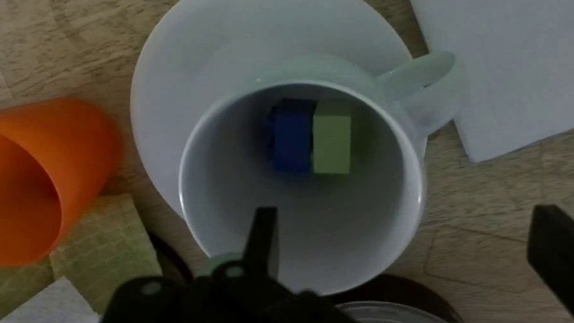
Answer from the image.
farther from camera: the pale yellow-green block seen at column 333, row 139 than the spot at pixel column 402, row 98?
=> yes
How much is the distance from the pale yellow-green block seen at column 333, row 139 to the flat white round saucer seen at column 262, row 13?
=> I'd say 77 mm.
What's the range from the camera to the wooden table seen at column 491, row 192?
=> Somewhere near 285 mm.
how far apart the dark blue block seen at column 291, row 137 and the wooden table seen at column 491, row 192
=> Close to 137 mm.
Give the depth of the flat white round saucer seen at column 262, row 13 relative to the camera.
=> Close to 249 mm.
